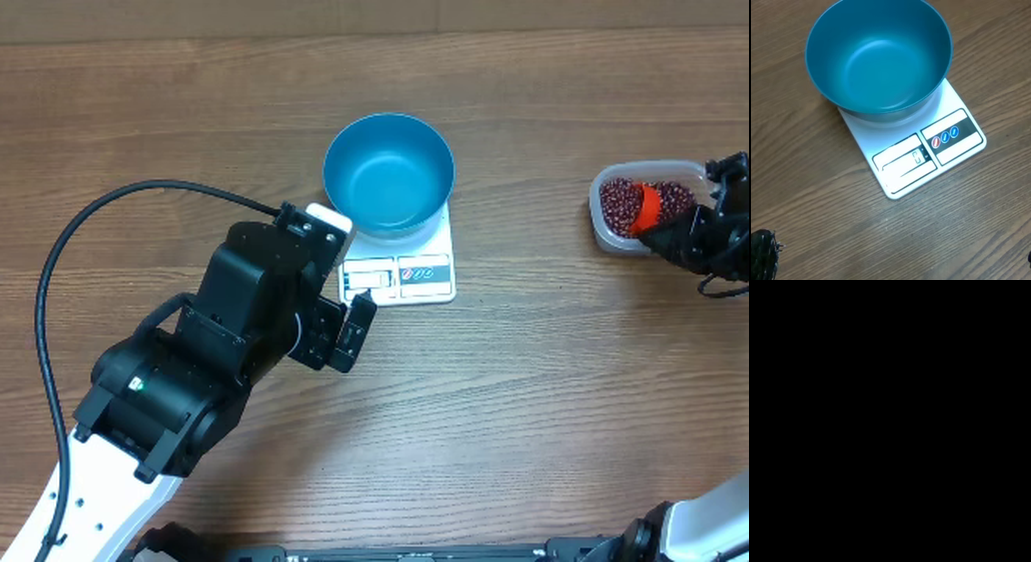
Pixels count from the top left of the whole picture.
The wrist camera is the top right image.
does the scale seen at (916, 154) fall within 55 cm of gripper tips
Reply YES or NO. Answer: YES
